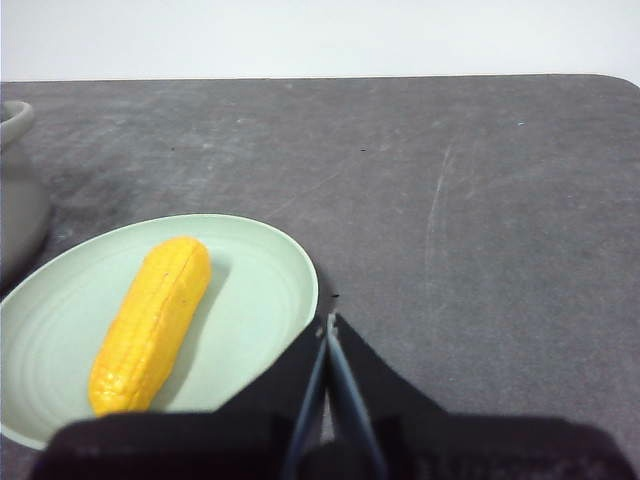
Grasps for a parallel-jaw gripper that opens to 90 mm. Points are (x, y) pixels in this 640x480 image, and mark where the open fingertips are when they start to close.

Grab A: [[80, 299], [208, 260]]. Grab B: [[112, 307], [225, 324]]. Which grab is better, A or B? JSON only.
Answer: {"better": "B", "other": "slips"}

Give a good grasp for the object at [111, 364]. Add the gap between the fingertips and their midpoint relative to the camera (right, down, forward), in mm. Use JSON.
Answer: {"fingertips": [[86, 358], [230, 305]], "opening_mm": 87, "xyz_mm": [-102, 57, 280]}

